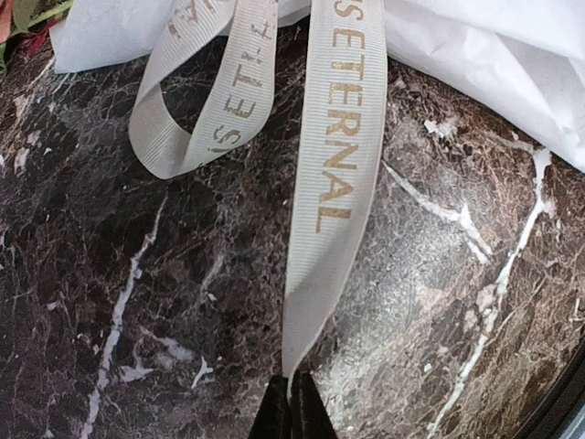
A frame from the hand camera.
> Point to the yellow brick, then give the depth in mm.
This image doesn't seem to have a yellow brick in it.
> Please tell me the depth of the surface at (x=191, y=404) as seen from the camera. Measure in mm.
Maybe 128 millimetres.
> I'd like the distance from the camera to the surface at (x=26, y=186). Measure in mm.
I'd say 130 millimetres.
